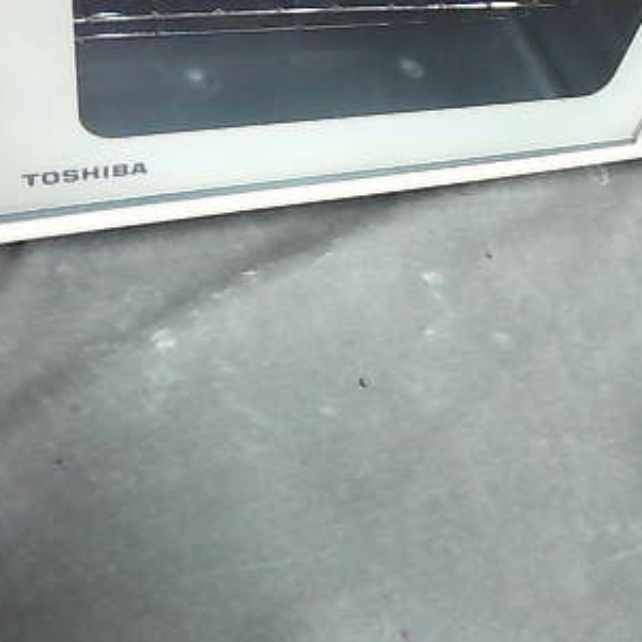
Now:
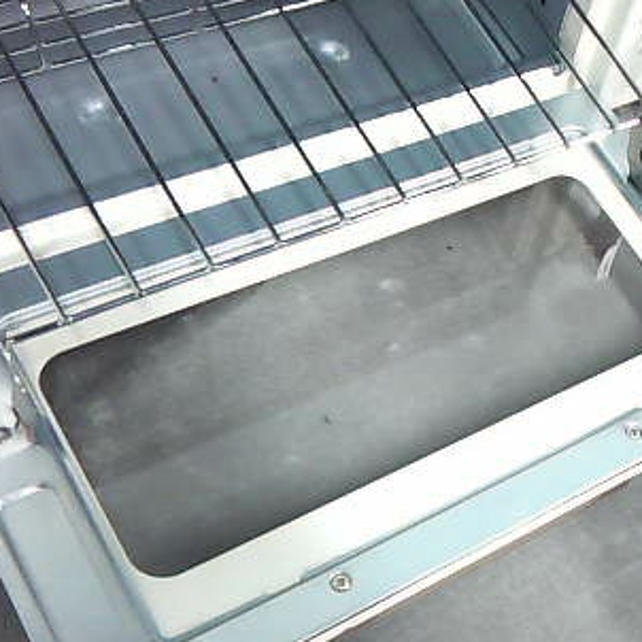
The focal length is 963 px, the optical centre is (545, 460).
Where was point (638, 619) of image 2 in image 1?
[622, 602]
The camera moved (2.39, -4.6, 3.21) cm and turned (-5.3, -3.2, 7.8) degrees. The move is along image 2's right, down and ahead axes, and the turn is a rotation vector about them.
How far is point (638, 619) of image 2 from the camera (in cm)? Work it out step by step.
Match in image 1: (622, 602)
Lens distortion: small
Corrected for the turn = (622, 602) rotated by (5.3, 3.2, -7.8) degrees = (688, 497)
Parallax in y = 497 - 619 = -122 px
Pixels from centre = 497 - 460 = 37 px
Depth = (focal length × move down - pixels from centre × move ahead) / parallax = (963 × (-4.6) - 37 × 3.21) / (-122) = (-4429.8 - 118.77) / (-122) = -4548.57 / (-122) = 37.3 cm
